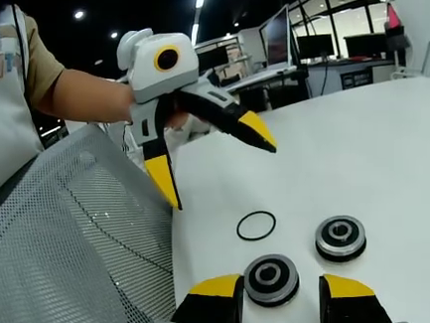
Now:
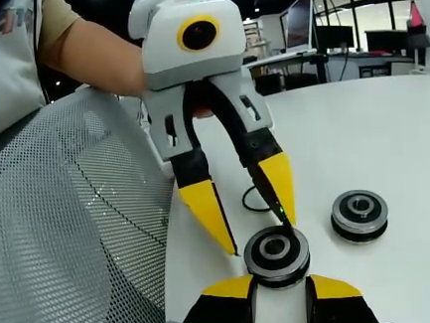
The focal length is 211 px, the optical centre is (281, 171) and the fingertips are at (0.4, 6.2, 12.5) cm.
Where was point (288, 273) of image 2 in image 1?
[281, 294]
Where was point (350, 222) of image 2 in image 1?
[331, 247]
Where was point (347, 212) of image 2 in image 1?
[328, 238]
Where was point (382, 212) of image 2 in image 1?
[360, 233]
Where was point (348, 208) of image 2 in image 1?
[329, 234]
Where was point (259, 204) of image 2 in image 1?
[252, 233]
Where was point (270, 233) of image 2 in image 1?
[263, 261]
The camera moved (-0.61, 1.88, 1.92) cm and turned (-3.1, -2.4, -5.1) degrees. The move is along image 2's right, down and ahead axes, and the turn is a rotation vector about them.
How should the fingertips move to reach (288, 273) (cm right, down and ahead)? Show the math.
In image 1: (281, 294)
Lens distortion: too large to triangulate
Estimated depth ≈ 11.1 cm
Right of the camera ≈ 0.4 cm
Down from the camera ≈ 5.8 cm
Offset = (right, down, depth) - fingertips = (0.4, 5.8, 11.1) - (0.4, 6.2, 12.5) = (0.0, -0.4, -1.4) cm
If I closed now, would that point be between the fingertips? yes
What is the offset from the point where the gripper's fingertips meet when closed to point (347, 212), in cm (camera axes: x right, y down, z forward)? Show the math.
In image 1: (328, 238)
Lens distortion: too large to triangulate
Estimated depth ≈ 14.2 cm
Right of the camera ≈ 4.6 cm
Down from the camera ≈ 2.9 cm
Offset = (right, down, depth) - fingertips = (4.6, 2.9, 14.2) - (0.4, 6.2, 12.5) = (4.2, -3.3, 1.7) cm
If I closed now, would that point be between the fingertips? no
